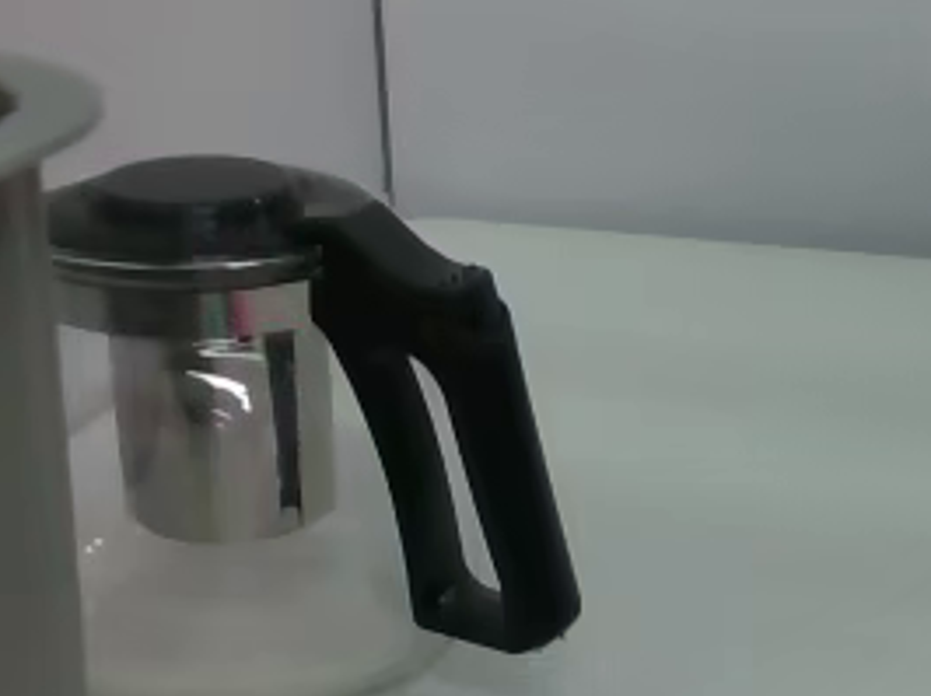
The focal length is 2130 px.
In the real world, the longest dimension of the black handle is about 11 cm.
